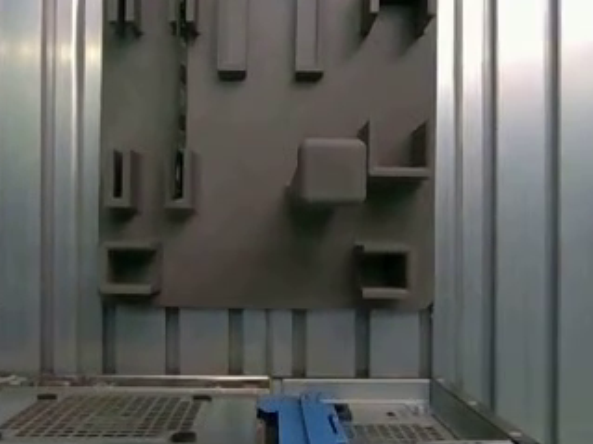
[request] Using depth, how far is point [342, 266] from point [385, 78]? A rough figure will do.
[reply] 12 cm
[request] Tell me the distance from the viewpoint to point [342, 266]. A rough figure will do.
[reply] 45 cm
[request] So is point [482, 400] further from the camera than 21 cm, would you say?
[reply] yes
